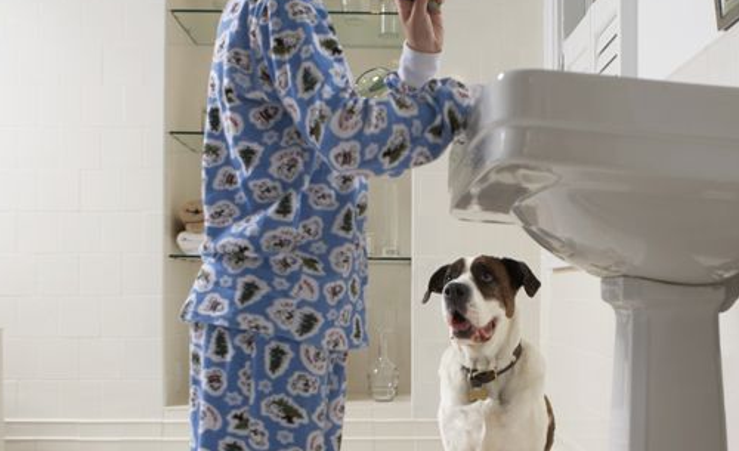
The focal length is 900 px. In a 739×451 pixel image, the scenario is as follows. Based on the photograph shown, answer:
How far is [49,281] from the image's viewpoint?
11.1 ft

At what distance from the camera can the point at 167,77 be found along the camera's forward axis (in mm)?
3411

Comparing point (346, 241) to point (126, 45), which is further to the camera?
point (126, 45)

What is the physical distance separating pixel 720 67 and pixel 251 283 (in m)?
0.97

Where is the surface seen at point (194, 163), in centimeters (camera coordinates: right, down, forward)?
(-69, -24, 369)

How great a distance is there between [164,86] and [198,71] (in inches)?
14.1

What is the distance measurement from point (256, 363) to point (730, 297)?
0.62 meters

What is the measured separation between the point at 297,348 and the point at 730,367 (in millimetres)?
834

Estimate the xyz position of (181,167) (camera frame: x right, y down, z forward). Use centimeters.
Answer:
(-73, -22, 365)

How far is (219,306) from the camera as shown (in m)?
1.09

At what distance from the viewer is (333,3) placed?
3.42 meters

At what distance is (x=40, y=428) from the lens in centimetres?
336

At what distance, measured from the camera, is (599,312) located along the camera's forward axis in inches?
93.5

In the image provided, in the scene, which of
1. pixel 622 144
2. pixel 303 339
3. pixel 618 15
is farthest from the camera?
pixel 618 15

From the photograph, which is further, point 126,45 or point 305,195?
point 126,45

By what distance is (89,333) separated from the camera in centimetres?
337

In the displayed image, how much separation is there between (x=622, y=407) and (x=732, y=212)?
294 mm

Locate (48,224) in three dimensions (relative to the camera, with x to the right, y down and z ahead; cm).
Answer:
(-115, 0, 339)

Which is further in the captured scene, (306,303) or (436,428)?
(436,428)

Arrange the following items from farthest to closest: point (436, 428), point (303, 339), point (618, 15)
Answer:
point (436, 428)
point (618, 15)
point (303, 339)

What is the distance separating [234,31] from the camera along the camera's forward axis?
1.12m

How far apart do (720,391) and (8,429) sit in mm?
2908

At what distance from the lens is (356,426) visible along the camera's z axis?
328 centimetres
